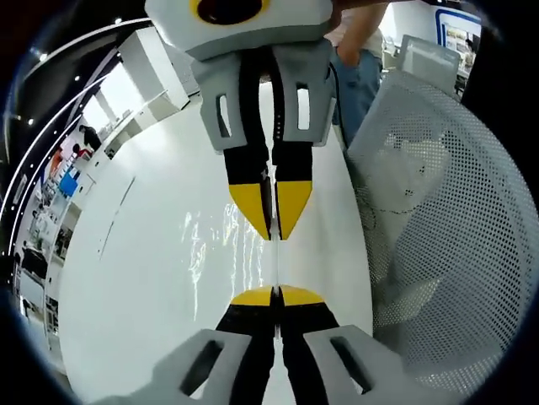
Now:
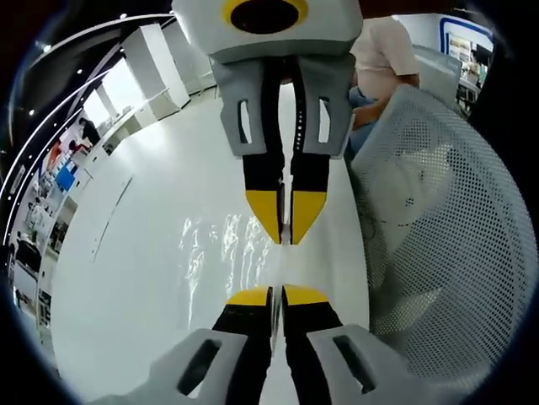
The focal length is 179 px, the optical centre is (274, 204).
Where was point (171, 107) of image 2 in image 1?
[170, 109]
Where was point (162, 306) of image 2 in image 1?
[165, 303]
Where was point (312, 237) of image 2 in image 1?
[309, 232]
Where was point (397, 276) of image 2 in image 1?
[398, 266]
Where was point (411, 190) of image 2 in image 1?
[408, 176]
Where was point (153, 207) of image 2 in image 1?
[155, 207]
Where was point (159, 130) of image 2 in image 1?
[159, 131]
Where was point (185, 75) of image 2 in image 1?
[183, 76]
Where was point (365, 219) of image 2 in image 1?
[366, 210]
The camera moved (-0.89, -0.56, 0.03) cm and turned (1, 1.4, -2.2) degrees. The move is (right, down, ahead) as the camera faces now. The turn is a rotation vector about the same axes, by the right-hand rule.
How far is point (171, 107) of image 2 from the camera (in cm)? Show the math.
In image 1: (170, 109)
Lens distortion: too large to triangulate
Estimated depth ≈ 296.6 cm
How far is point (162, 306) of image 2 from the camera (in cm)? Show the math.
In image 1: (165, 303)
Lens distortion: too large to triangulate
Estimated depth ≈ 18.5 cm
